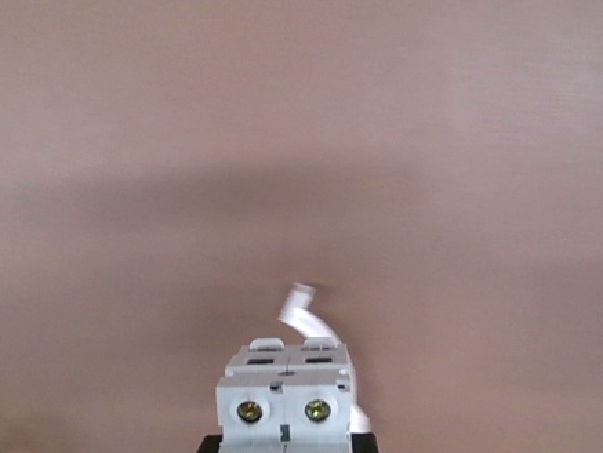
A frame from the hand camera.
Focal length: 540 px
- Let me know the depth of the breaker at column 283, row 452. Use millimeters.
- Approximately 136 mm.
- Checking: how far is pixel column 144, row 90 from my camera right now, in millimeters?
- 332 mm or so.
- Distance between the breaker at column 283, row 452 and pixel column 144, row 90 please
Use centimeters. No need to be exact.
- Close to 26 cm.
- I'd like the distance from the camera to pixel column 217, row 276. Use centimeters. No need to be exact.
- It's roughly 34 cm from the lens.
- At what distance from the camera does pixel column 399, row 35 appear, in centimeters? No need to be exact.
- Somewhere near 30 cm.
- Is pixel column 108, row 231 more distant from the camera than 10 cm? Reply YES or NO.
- YES
